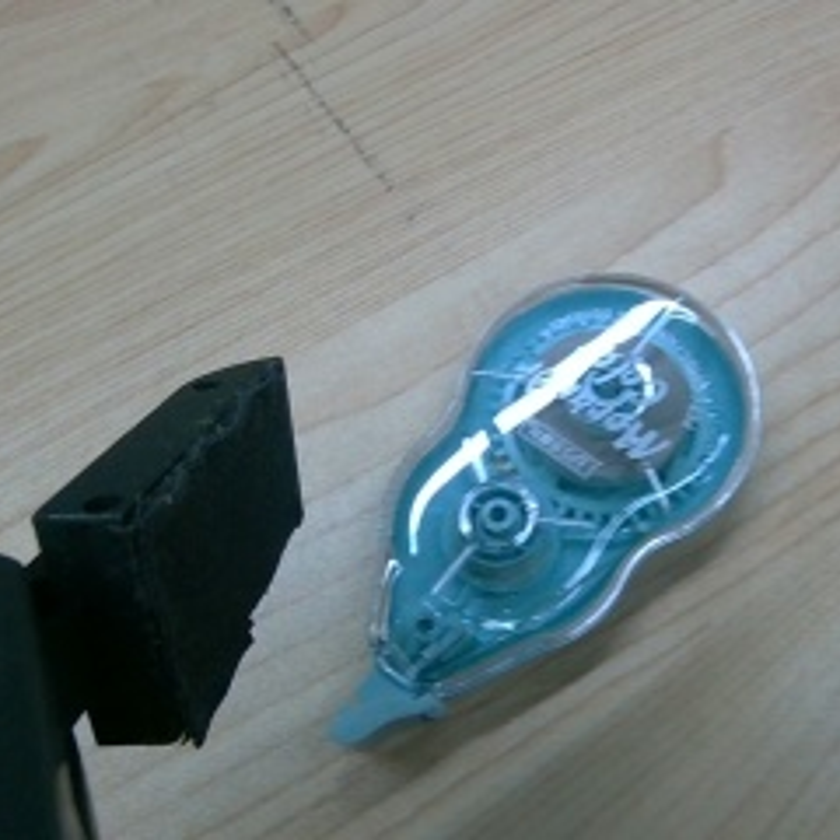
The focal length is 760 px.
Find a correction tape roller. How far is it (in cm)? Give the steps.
Position in the image: (572, 481)
Edge pixels: (373, 634), (716, 319)
Span in pixels = sqrt((716 - 373)^2 + (634 - 319)^2) = 466 px
True span ≈ 7.8 cm
Depth = focal length * true span / span in pixels = 760 * 7.8 / 466 = 12.7 cm
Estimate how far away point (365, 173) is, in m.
0.17
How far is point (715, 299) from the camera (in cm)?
15.2
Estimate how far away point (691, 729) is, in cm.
11.6
